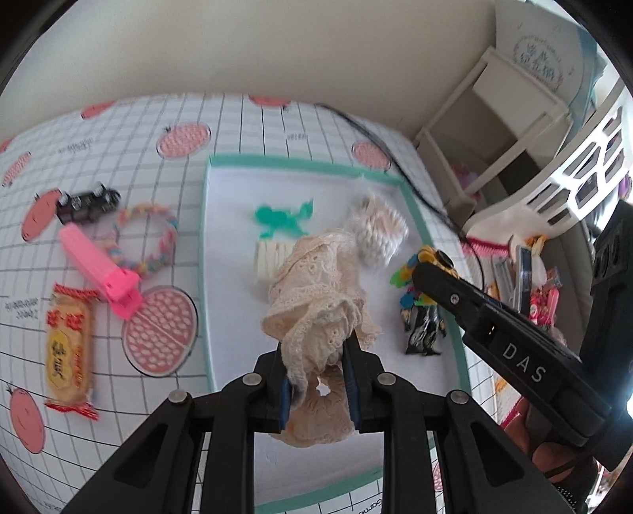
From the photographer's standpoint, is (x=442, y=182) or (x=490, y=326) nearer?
(x=490, y=326)

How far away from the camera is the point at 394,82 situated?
355 millimetres

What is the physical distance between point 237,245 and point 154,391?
13.7 centimetres

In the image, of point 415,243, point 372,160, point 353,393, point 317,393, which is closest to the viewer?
point 353,393

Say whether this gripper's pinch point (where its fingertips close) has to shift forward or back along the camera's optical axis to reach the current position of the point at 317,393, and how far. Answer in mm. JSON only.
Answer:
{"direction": "back", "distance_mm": 31}

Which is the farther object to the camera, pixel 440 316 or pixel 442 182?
pixel 442 182

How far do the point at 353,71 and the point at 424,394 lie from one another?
1.605 feet

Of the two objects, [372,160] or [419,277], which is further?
[372,160]

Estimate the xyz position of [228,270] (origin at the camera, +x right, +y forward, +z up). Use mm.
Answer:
(-70, 187, 1)

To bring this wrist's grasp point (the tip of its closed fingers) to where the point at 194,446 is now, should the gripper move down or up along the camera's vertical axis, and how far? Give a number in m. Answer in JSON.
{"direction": "down", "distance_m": 0.020}

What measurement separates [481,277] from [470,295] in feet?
0.919

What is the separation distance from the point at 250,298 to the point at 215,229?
69mm

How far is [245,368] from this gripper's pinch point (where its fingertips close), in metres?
0.071

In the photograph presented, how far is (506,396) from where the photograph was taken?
25.2cm

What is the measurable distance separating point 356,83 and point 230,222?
1.260 feet

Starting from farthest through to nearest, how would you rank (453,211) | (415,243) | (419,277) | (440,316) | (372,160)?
(453,211), (372,160), (415,243), (440,316), (419,277)

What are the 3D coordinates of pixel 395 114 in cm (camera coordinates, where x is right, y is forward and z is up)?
(17.5, 42.9, 34.6)

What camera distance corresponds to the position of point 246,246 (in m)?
0.200

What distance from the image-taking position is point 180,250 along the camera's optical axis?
18.1 centimetres

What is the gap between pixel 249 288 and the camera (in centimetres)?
18.8

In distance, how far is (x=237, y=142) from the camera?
9.76 inches

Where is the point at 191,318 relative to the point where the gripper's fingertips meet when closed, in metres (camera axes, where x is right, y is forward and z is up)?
(-0.094, 0.035, -0.001)

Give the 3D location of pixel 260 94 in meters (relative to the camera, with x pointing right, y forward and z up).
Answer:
(-0.102, 0.352, 0.328)

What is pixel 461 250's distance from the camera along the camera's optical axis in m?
0.317

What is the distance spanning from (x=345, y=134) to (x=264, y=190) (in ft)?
0.623

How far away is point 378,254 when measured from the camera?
21.9cm

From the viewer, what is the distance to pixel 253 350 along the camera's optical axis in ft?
0.560
